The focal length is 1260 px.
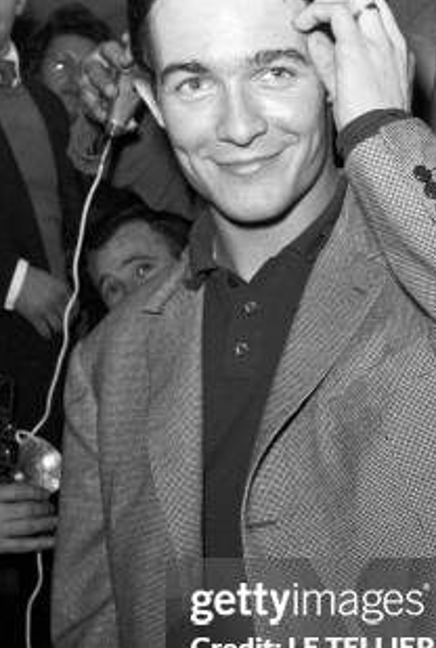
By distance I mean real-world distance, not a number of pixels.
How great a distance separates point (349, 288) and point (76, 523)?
1.56ft

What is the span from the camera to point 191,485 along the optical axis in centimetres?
136

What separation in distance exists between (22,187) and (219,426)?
1.79 metres

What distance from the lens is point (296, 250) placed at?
1.43 metres

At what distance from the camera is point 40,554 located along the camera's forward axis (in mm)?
2673

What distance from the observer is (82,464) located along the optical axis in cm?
155

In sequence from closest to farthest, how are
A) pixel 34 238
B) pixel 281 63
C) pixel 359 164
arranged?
pixel 359 164
pixel 281 63
pixel 34 238

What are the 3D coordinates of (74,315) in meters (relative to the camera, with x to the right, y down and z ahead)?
(-0.35, -0.02, 3.06)

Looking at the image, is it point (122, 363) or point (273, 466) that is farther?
point (122, 363)

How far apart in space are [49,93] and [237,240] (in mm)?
1895

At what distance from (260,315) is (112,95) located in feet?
3.02

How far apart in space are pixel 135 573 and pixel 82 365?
0.97ft

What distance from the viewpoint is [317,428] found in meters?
1.28

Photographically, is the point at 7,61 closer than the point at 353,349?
No

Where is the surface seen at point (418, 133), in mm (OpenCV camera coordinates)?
(184, -175, 1168)

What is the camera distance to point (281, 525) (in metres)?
1.26

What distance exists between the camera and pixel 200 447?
1.38m

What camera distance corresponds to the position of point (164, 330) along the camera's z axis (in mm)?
1496

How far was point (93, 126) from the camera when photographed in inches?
96.5

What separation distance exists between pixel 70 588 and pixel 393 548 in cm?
48

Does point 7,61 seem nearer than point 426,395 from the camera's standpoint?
No

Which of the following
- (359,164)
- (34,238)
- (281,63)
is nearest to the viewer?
(359,164)

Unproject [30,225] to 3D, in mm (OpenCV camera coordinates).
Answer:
(-449, -235, 3065)
